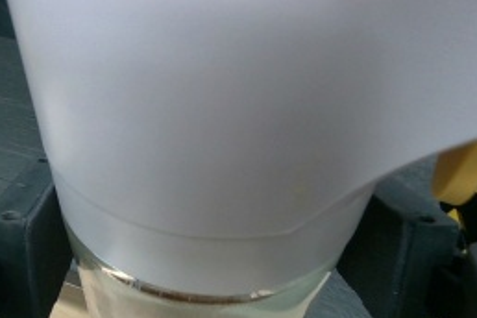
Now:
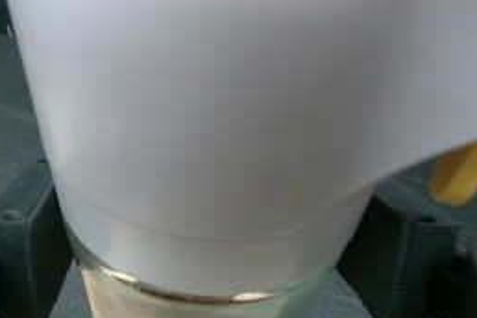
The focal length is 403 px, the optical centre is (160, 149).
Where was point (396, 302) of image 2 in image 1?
on the gripper
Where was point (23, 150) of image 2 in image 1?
out of view
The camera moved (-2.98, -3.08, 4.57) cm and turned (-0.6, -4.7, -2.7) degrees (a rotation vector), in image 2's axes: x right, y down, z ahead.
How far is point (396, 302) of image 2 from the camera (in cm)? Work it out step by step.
Same point in image 1: it moves with the camera, so can't triangulate
Depth ~ 7.3 cm
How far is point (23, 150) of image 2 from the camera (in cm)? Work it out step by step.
Same point in image 1: out of view, so can't triangulate
Depth ~ 23.3 cm
